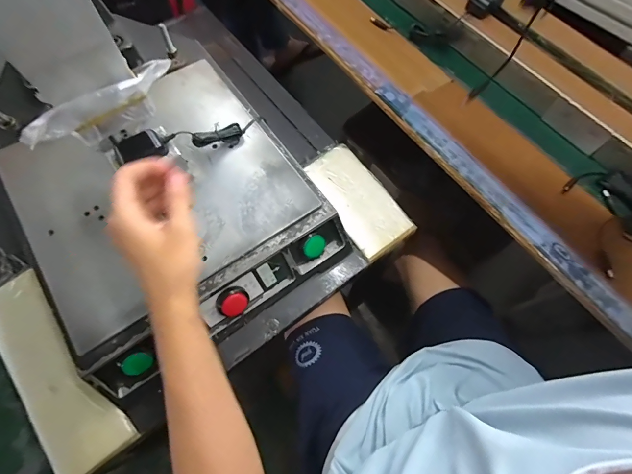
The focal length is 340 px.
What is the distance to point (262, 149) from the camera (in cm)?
51.4

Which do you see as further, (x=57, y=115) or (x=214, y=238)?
(x=214, y=238)

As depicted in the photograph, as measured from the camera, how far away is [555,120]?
0.537m

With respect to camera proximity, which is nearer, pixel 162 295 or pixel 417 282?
pixel 162 295

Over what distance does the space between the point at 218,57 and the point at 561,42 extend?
621 mm

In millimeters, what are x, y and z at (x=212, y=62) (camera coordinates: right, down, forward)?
(-179, -302, 585)

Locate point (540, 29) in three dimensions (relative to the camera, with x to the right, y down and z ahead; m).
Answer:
(0.371, -0.344, 0.558)

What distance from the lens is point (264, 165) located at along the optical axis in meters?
0.504

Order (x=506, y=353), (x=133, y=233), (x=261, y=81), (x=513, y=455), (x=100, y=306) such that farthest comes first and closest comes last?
(x=261, y=81) → (x=506, y=353) → (x=100, y=306) → (x=133, y=233) → (x=513, y=455)

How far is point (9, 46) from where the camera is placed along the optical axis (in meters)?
0.246

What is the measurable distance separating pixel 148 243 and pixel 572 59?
67.2 cm

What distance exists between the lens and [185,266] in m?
0.301

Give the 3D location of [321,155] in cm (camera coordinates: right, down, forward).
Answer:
(0.9, -14.8, 61.3)

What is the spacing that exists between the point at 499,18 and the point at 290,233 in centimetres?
50.7

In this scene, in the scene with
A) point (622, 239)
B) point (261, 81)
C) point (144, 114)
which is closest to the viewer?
point (144, 114)

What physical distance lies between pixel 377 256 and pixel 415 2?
19.19 inches

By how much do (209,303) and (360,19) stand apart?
0.567 m

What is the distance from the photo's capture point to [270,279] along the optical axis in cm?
49.1

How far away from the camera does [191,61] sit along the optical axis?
0.588m

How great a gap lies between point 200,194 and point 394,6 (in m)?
0.533

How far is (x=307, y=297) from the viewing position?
0.515 metres

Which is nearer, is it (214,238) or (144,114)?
(144,114)
